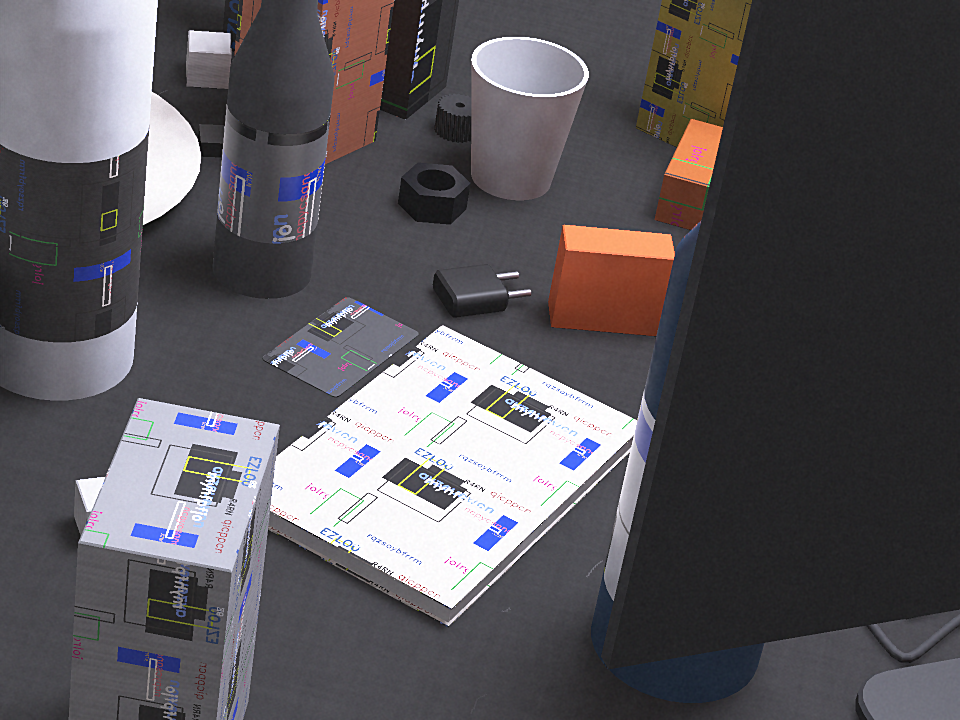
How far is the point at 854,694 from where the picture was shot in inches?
48.40

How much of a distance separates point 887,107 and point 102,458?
0.566m

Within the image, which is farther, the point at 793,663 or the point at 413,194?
the point at 413,194

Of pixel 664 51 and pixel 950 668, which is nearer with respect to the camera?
pixel 950 668

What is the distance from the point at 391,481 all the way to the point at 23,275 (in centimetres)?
22.5

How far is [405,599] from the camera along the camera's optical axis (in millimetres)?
1238

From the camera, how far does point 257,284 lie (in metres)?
1.430

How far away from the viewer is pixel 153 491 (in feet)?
3.329

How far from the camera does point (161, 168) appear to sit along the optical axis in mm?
1515

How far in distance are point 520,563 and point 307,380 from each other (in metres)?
0.184

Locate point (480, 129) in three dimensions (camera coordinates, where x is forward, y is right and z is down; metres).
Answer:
(1.541, 0.000, -0.147)

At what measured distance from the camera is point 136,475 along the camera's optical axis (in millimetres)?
1021

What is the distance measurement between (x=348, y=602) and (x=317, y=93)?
1.003ft

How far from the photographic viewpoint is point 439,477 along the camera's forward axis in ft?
4.274

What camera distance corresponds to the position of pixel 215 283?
4.732ft

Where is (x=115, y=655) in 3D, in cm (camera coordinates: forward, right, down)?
(101.7, -15.4, 12.5)

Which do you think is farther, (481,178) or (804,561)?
(481,178)

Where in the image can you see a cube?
[208,59]
